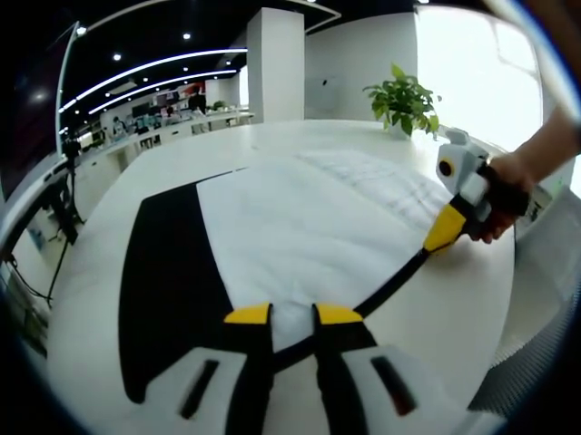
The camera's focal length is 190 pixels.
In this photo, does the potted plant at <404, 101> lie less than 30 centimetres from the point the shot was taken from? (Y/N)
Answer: N
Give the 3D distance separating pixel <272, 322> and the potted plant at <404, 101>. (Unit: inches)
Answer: 37.8 inches
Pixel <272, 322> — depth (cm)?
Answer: 11.1 centimetres
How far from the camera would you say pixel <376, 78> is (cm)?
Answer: 207.5 centimetres
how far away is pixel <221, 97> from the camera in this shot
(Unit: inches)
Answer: 217.7 inches
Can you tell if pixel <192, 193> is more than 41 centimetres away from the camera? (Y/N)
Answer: N
